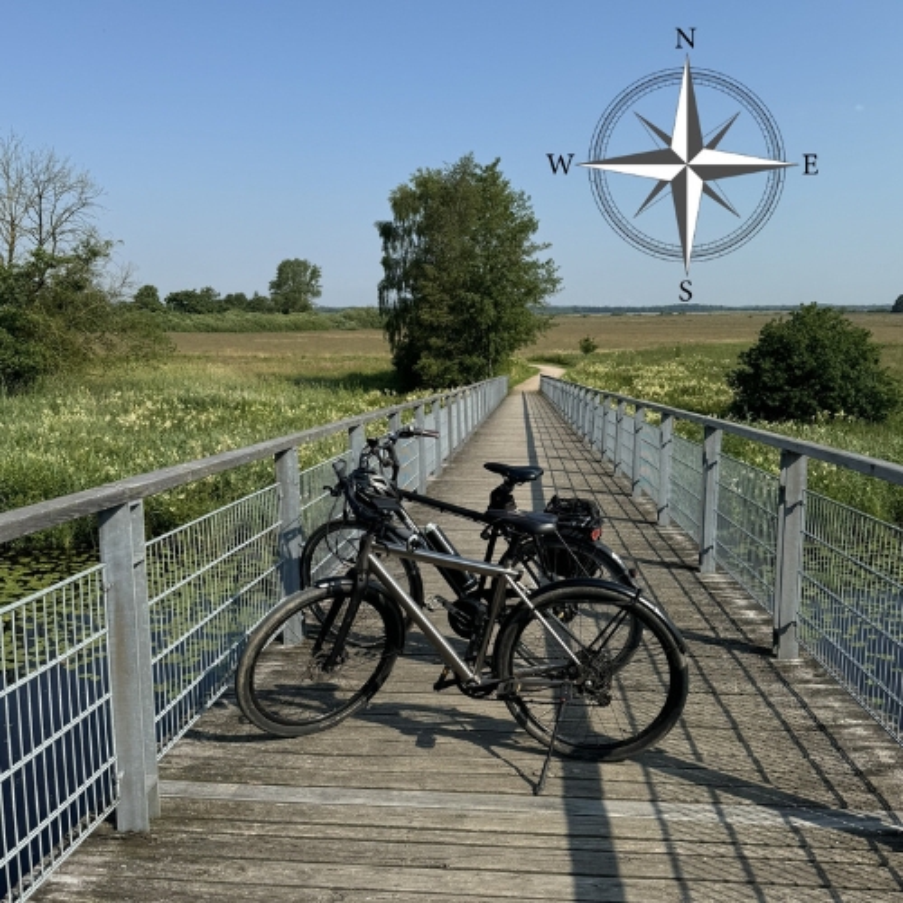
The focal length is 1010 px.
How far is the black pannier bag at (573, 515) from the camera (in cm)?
432.4
